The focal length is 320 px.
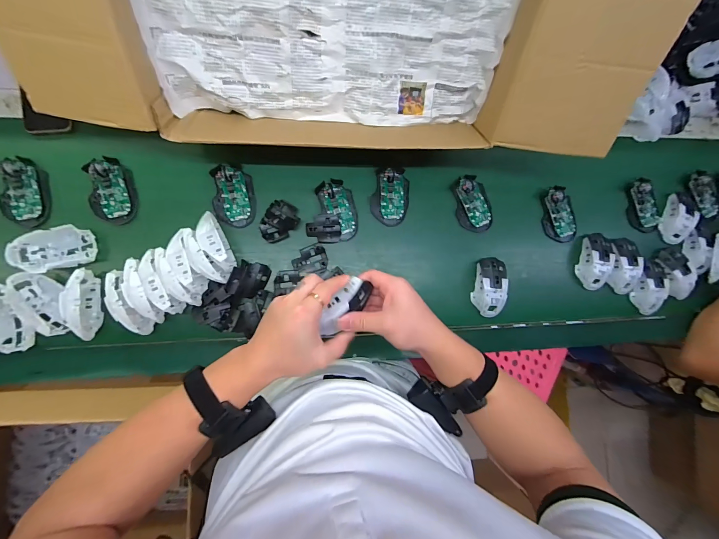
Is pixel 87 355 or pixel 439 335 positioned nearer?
pixel 439 335

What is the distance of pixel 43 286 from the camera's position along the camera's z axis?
1.719 feet

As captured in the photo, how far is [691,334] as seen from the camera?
69.1 cm

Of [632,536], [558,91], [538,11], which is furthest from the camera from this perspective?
[558,91]

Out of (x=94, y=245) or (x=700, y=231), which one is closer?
(x=94, y=245)

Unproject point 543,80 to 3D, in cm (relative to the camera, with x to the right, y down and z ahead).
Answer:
(26.2, -26.8, 44.7)

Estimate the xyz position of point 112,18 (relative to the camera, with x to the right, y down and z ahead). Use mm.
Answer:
(-274, -279, 350)

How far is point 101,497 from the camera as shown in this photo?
254 mm

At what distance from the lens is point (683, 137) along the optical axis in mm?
713

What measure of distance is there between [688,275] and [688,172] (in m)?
0.243

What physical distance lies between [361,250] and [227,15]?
1.304 feet

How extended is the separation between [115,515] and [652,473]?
180.7 centimetres

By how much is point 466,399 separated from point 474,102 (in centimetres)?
46.7

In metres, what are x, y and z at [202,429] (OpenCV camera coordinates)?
(-0.155, 0.159, 0.311)

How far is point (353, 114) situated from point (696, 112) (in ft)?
2.596

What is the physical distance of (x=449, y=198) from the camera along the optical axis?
0.638 meters

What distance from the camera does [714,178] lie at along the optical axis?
707 millimetres

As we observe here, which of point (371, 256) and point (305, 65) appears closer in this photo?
point (305, 65)

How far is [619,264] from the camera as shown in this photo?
64.2cm

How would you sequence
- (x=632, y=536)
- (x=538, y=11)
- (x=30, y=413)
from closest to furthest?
1. (x=632, y=536)
2. (x=538, y=11)
3. (x=30, y=413)

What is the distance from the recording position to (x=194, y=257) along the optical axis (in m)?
0.509

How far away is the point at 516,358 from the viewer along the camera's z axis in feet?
3.052

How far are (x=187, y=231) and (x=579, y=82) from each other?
0.628 meters
